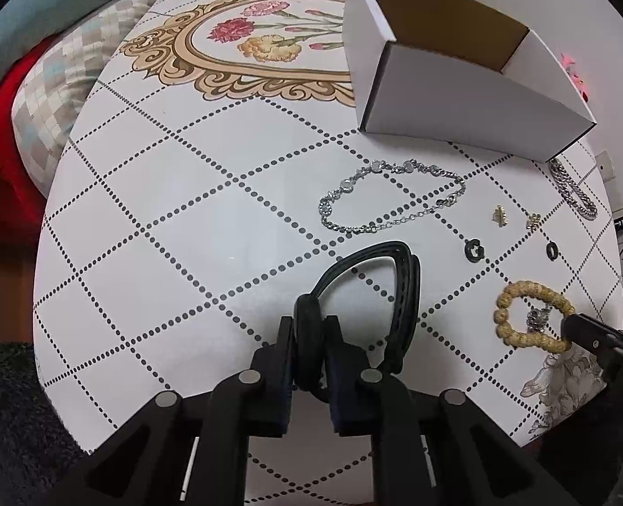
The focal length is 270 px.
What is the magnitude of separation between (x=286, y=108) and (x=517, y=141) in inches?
6.69

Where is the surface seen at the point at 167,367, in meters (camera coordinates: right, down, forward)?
(-0.078, 0.062, 0.124)

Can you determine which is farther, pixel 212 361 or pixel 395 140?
pixel 395 140

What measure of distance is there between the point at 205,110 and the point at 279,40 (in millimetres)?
96

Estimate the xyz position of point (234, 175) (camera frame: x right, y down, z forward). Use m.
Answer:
(-0.044, -0.045, 0.148)

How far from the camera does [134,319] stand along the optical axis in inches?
5.04

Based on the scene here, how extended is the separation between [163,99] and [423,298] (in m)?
0.23

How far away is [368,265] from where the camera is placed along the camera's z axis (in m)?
0.14

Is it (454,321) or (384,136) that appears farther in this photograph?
(384,136)

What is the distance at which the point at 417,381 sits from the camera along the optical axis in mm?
128

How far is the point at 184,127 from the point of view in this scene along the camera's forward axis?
155mm

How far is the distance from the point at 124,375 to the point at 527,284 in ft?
0.86

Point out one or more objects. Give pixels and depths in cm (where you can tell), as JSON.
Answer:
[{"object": "open white box", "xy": [460, 84], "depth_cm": 10.8}, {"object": "thin silver bracelet", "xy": [389, 200]}, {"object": "black wristband", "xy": [376, 289], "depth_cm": 13.8}, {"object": "white tablecloth", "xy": [181, 218], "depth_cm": 14.2}]

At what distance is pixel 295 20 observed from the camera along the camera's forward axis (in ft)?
0.61

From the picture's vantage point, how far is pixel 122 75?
0.17 meters

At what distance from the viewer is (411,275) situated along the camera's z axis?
13.1 centimetres

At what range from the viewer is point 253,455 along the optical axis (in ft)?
0.38

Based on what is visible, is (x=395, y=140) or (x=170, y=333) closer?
(x=170, y=333)
